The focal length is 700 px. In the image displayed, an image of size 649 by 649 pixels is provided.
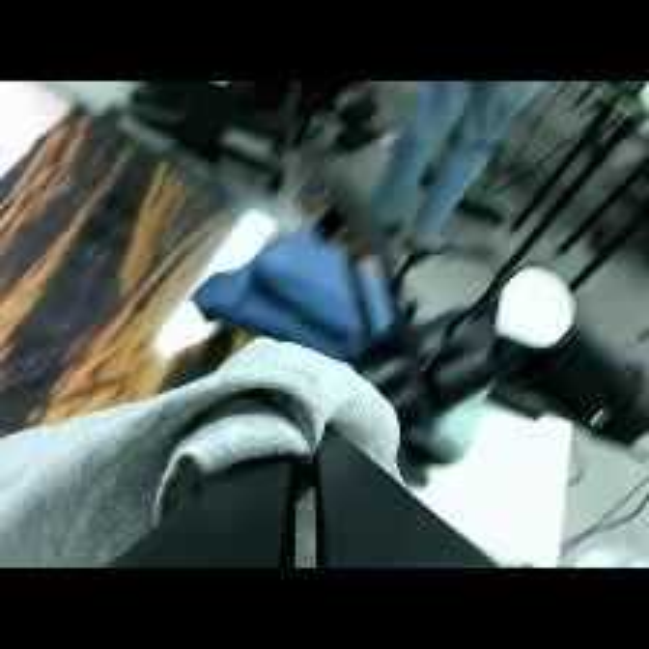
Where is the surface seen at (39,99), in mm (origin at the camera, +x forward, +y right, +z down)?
(1047, -397, -355)

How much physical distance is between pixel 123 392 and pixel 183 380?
0.08 metres

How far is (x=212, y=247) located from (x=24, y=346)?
0.32 metres

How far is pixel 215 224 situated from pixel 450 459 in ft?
1.56

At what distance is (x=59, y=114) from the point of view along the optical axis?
3.429 feet

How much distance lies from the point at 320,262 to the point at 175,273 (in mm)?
197

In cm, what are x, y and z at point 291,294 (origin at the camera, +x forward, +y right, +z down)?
(85.1, -1.4, -5.1)

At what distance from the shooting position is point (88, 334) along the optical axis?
0.82 meters

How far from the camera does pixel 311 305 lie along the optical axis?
84.9 centimetres

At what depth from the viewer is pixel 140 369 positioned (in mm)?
820

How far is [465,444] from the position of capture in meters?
0.89

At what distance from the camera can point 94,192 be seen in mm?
970

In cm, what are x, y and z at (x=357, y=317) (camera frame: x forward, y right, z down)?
(85.0, 6.7, -2.2)

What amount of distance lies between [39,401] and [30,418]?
0.076 ft

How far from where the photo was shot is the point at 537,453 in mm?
1036

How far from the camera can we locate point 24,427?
0.71 meters

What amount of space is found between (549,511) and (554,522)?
0.02 meters

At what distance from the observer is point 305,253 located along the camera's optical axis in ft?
2.98
